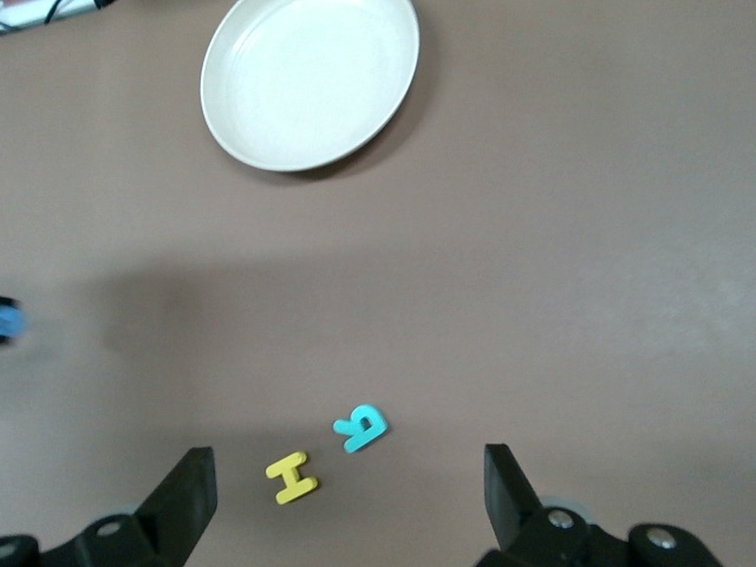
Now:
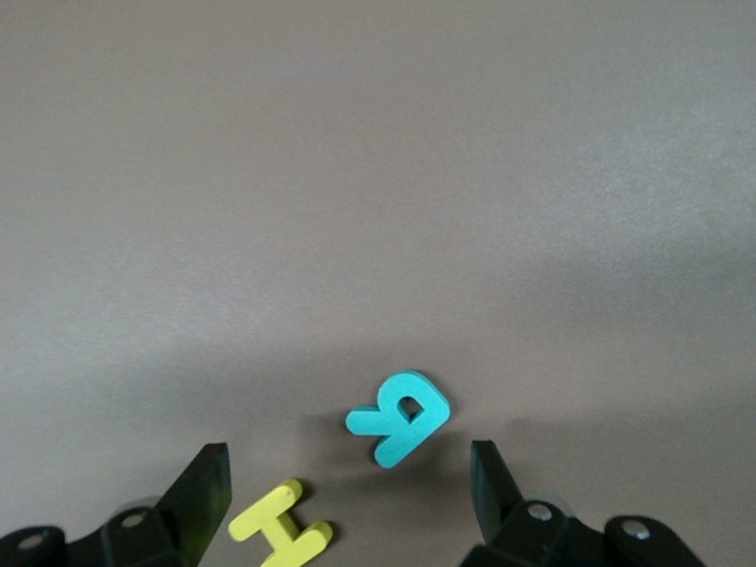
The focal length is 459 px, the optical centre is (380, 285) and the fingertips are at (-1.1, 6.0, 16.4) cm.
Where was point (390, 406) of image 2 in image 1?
[356, 421]
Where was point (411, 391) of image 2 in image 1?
[368, 415]
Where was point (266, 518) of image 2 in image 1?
[285, 468]
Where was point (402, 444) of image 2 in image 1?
[359, 441]
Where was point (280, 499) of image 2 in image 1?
[294, 459]
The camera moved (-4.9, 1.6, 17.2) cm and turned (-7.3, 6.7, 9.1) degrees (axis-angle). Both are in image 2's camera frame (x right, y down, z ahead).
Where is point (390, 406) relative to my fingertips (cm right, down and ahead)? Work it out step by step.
Same point in image 1: (356, 421)
Lens distortion: small
Corrected for the turn = (356, 421) rotated by (7.3, -6.7, -9.1) degrees = (320, 367)
Shift in x = 320 - 390 = -70 px
Pixels from centre = 320 - 380 = -60 px
Depth = (focal length · move right - pixels from centre · move ahead) / shift = (459 · (-4.9) - (-60) · 17.2) / (-70) = (-2249.1 - (-1032)) / (-70) = -1217.1 / (-70) = 17.4 cm
Right of the camera = (x - centre x) · depth / focal length = (390 - 380) · 17.4 / 459 = 0.4 cm
Down from the camera = (y - centre y) · depth / focal length = (406 - 285) · 17.4 / 459 = 4.6 cm
Offset = (right, down, depth) - fingertips = (0.4, 4.6, 17.4) - (-1.1, 6.0, 16.4) = (1.5, -1.4, 1.0) cm
Would closing now pinch that exact spot? maybe
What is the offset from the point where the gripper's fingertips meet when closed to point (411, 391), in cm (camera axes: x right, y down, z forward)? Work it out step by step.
Same point in image 1: (368, 415)
Lens distortion: small
Corrected for the turn = (368, 415) rotated by (7.3, -6.7, -9.1) degrees = (331, 359)
Shift in x = 331 - 411 = -80 px
Pixels from centre = 331 - 380 = -49 px
Depth = (focal length · move right - pixels from centre · move ahead) / shift = (459 · (-4.9) - (-49) · 17.2) / (-80) = (-2249.1 - (-842.8)) / (-80) = -1406.3 / (-80) = 17.6 cm
Right of the camera = (x - centre x) · depth / focal length = (411 - 380) · 17.6 / 459 = 1.2 cm
Down from the camera = (y - centre y) · depth / focal length = (391 - 285) · 17.6 / 459 = 4.1 cm
Offset = (right, down, depth) - fingertips = (1.2, 4.1, 17.6) - (-1.1, 6.0, 16.4) = (2.3, -1.9, 1.2) cm
Would closing now pinch that exact spot? maybe
